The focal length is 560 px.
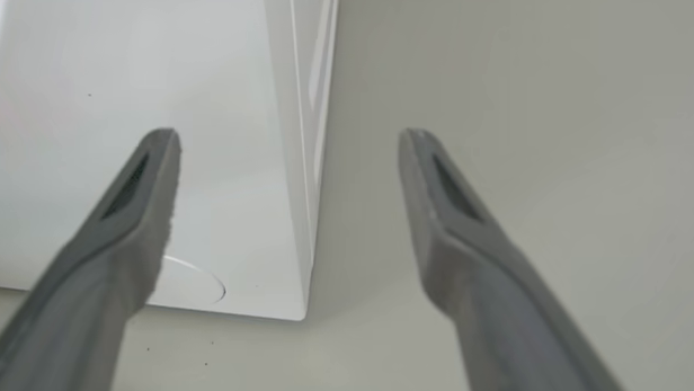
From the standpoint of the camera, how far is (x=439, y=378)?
18.43 inches

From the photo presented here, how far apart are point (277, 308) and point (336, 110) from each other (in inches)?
9.90

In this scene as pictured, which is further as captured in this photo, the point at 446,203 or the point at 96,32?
the point at 96,32

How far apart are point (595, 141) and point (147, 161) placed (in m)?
0.57

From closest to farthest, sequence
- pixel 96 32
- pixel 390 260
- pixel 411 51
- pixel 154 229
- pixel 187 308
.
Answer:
pixel 154 229
pixel 96 32
pixel 187 308
pixel 390 260
pixel 411 51

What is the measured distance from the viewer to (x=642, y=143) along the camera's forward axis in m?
0.59

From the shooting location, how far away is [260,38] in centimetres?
20.0

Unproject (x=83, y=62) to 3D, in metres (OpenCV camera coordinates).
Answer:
(-0.107, -0.054, 0.212)

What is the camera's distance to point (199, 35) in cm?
19.7

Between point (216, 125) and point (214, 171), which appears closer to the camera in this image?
point (216, 125)

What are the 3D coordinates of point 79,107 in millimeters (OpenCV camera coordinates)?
(-121, -39, 238)

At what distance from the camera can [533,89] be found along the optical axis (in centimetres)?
62.6

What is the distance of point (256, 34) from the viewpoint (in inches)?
7.78

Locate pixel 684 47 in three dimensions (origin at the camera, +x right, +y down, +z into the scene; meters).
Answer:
(0.381, -0.169, 0.658)

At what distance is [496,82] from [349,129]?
0.17 metres

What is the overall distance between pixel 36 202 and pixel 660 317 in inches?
18.83

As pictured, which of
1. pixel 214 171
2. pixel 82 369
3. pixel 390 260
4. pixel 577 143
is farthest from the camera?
pixel 577 143

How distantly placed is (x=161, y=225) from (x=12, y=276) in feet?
1.38

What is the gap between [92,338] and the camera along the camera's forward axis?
0.07 meters

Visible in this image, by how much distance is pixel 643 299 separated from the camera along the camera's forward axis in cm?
50.3

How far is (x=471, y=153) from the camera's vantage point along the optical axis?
0.58 metres

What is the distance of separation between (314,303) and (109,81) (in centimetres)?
31.7

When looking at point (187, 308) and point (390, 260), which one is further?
point (390, 260)
